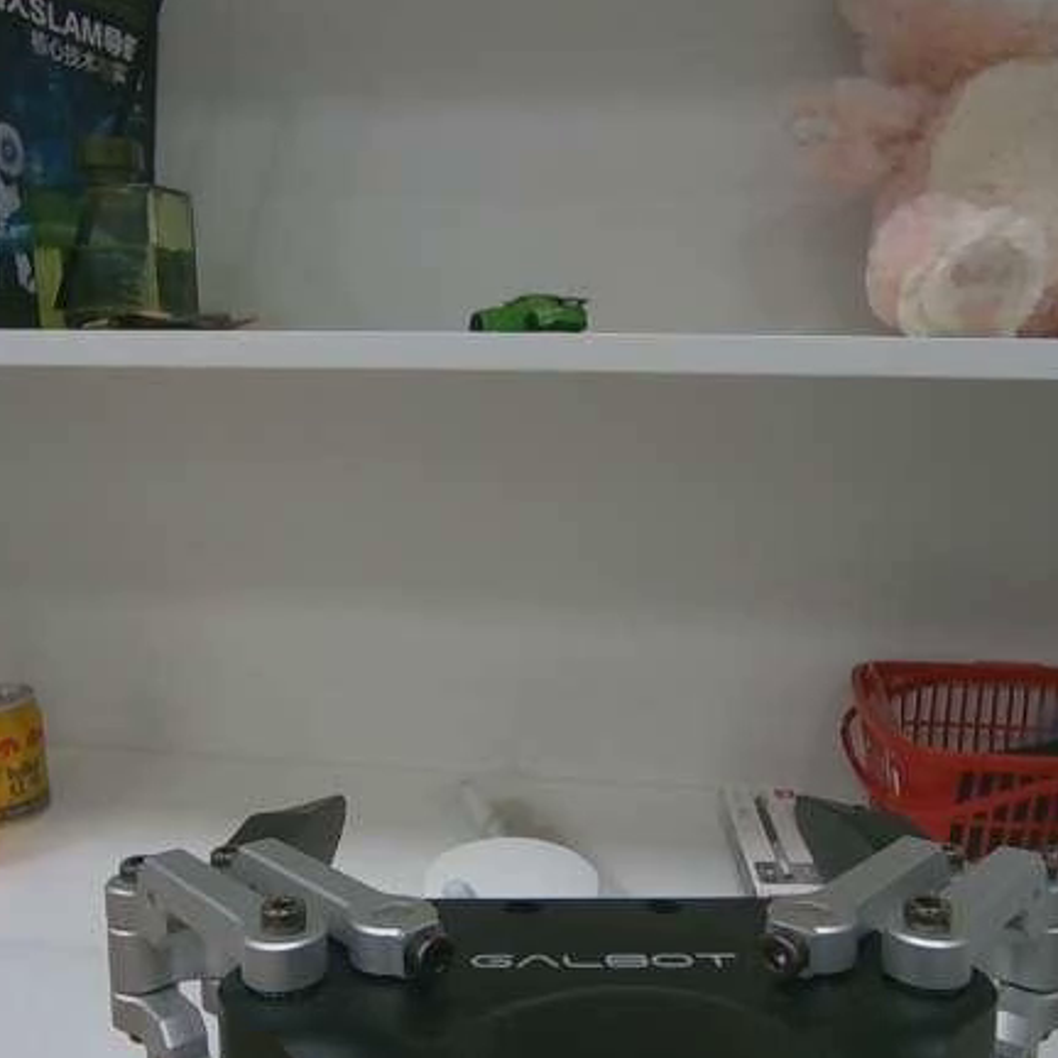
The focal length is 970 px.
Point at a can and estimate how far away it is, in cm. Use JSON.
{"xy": [11, 728], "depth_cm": 67.9}
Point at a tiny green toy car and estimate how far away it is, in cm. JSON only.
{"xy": [532, 312], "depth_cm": 56.3}
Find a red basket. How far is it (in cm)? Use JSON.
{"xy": [951, 709], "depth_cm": 71.5}
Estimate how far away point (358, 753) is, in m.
0.80
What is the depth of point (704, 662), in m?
0.74
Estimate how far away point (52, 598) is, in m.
0.80
